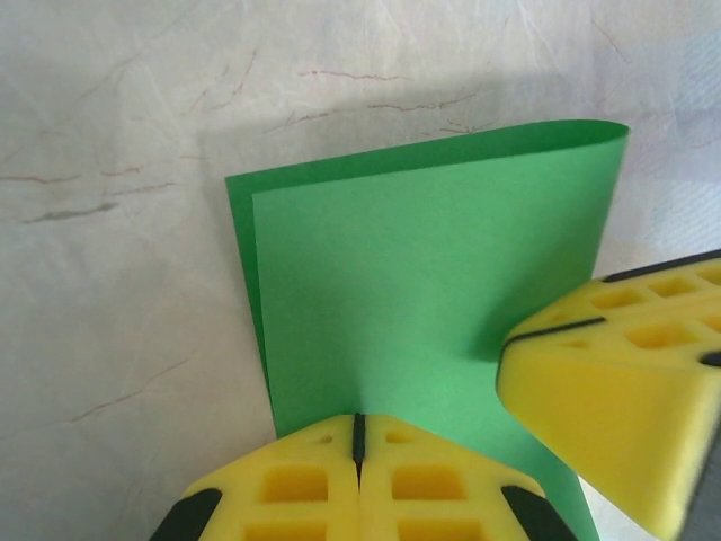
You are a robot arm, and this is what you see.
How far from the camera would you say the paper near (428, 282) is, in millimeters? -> 92 millimeters
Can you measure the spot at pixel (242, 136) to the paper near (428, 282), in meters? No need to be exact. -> 0.05 meters
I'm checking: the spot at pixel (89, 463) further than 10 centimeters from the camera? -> no
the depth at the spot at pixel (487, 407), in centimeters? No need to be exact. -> 12 centimeters
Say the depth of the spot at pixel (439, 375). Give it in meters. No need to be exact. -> 0.10 meters
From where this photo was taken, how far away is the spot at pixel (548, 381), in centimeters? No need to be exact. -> 9 centimeters
